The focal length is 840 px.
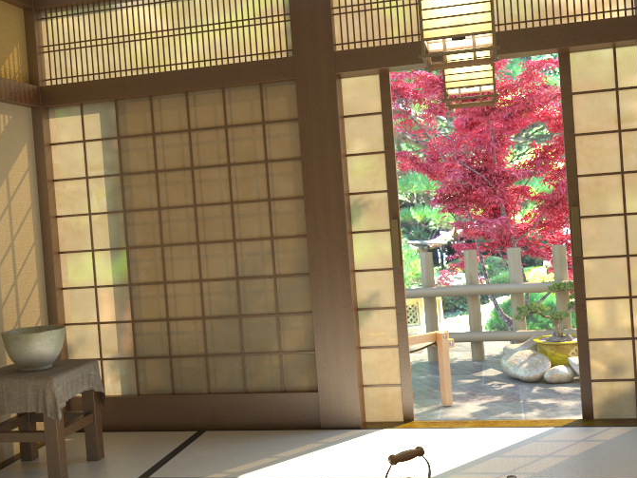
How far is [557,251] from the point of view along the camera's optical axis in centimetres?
770

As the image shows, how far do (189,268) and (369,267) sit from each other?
3.93 feet

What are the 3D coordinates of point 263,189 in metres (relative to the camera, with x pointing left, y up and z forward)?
(0.36, 0.32, 5.46)

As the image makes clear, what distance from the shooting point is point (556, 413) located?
5.77 metres

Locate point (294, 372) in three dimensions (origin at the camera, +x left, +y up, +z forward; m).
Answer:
(0.16, -0.86, 5.47)

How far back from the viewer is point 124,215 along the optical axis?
5664 mm

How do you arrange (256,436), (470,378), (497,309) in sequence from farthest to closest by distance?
(497,309) > (470,378) > (256,436)

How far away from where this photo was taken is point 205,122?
5.52 m

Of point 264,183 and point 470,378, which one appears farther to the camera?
point 470,378

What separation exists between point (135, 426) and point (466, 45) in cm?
390

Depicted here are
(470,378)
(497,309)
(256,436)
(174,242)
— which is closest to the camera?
(256,436)

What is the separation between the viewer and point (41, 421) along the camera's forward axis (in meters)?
5.03

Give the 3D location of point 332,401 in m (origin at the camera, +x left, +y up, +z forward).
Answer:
(-0.09, -1.03, 5.34)

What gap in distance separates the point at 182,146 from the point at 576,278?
104 inches

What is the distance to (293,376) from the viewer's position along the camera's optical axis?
18.0 feet

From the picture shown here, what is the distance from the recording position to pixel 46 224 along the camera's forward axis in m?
5.69

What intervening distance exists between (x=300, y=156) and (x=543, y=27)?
1.66 m

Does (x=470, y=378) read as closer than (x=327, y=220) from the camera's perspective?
No

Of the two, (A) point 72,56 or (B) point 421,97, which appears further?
(B) point 421,97

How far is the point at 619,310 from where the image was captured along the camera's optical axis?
16.9 feet

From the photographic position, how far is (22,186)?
217 inches

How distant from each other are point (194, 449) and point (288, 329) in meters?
0.97

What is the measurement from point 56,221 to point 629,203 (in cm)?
374
